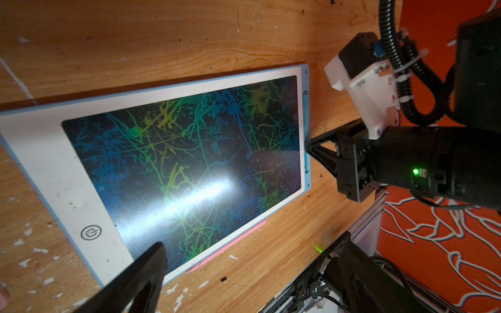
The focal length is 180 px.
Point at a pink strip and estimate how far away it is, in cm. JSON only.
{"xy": [260, 225], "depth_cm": 26.3}
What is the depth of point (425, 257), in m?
0.524
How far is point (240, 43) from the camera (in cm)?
18.3
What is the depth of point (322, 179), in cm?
33.2
